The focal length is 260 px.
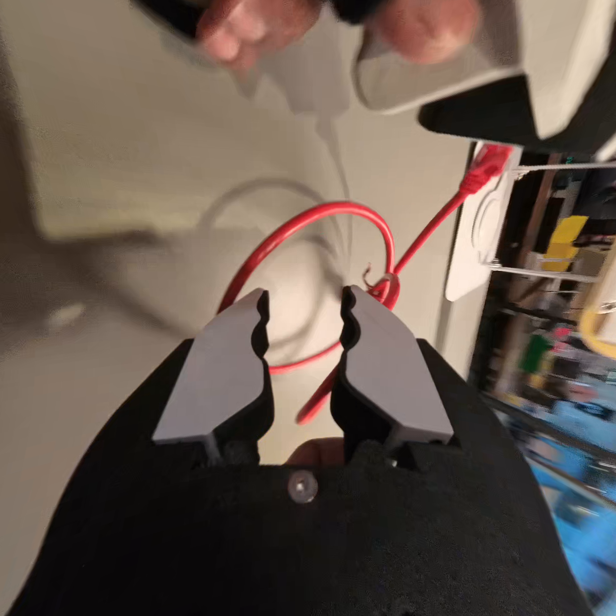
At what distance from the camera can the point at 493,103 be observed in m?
0.09

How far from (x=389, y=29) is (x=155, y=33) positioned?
0.11 meters

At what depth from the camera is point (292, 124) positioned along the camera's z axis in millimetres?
165

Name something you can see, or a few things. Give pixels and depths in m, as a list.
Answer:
- table (100, 166): 0.116 m

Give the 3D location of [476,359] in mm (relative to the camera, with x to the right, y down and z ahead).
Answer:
(1955, 593, 2997)

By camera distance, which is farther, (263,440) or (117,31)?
(263,440)

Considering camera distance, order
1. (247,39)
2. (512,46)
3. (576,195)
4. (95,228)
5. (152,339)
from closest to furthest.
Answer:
(512,46), (247,39), (95,228), (152,339), (576,195)

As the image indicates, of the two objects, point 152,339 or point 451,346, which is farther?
point 451,346

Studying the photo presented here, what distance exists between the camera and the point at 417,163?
256 mm

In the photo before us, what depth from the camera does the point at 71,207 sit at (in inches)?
4.50

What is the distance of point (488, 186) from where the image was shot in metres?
0.36

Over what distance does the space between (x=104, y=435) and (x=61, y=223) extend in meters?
0.10

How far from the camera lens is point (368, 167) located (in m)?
0.22

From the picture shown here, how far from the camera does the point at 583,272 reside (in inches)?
52.87

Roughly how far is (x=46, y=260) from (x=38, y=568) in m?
0.12

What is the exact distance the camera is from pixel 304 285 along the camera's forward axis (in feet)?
0.70

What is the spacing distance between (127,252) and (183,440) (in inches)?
4.38

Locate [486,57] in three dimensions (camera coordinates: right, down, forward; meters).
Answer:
(0.050, -0.070, 0.073)
